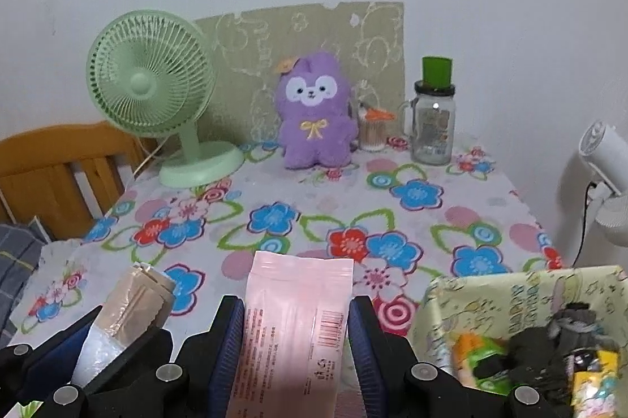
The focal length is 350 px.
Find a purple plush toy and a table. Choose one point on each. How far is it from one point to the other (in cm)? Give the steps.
Purple plush toy: pixel (314, 110), depth ≈ 57.9 cm
Table: pixel (485, 199), depth ≈ 47.8 cm
Offset across the image ≈ 30.1 cm
Depth offset = 57.9 - 47.8 = 10.1 cm
Total distance = √(offset across the image² + depth offset²) = √(30.1² + 10.1²) = 31.7 cm
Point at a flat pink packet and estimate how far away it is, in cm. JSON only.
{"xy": [292, 340], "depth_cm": 11.4}
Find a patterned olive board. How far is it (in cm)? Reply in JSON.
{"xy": [241, 40], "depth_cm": 62.5}
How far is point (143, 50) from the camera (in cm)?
43.3
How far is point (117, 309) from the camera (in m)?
0.12
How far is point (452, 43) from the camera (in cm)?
57.6
